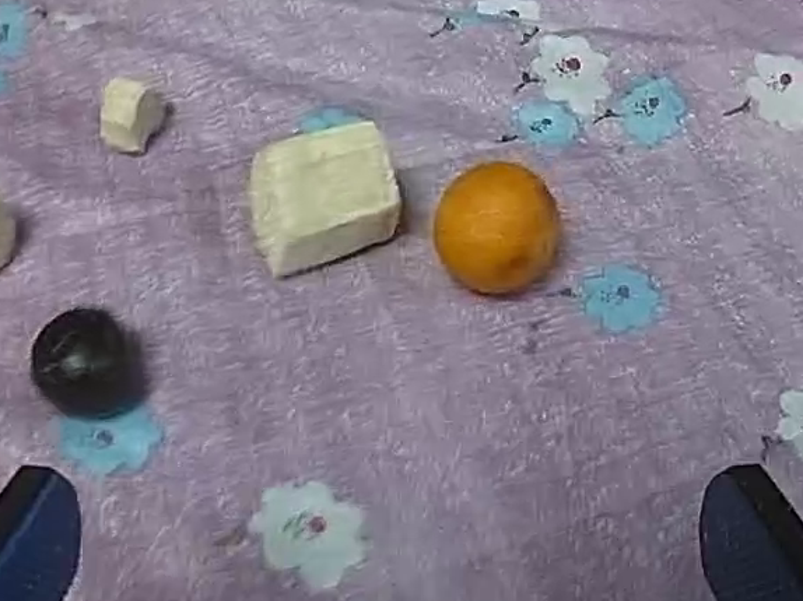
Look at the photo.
<question>What is the depth value of the smaller orange at pixel (x=494, y=227)?
A: 1.6 in B: 7.5 in C: 3.4 in</question>
<answer>B</answer>
<question>How wide is the smaller orange at pixel (x=494, y=227), so I know how far to open the claw?
A: 0.5 in B: 1.2 in C: 2.5 in D: 5.5 in</question>
<answer>B</answer>
<question>Work out how far the dark plum at pixel (x=87, y=359) is from the camera's viewpoint.
A: 29.8 in B: 14.2 in C: 6.8 in D: 3.2 in</question>
<answer>C</answer>
<question>The smaller orange at pixel (x=494, y=227) from the dark plum at pixel (x=87, y=359), distance?
A: 10.2 in B: 3.6 in C: 6.1 in</question>
<answer>B</answer>
